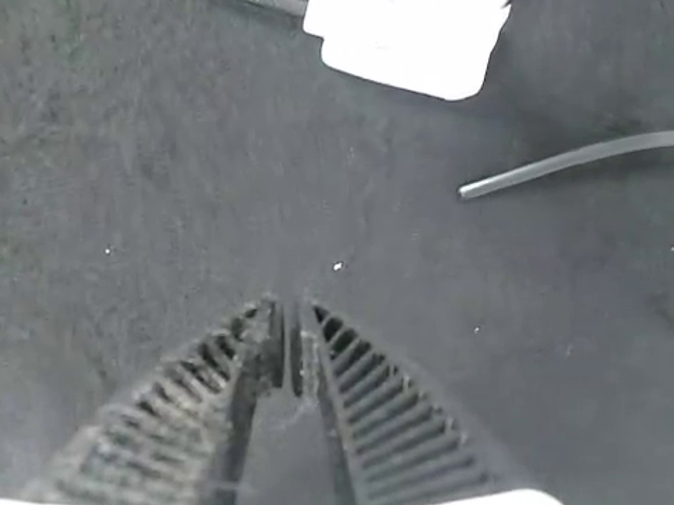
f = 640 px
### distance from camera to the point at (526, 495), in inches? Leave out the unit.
3.2

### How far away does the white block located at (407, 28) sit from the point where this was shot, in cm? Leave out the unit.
19.6

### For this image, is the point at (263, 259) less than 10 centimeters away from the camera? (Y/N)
N

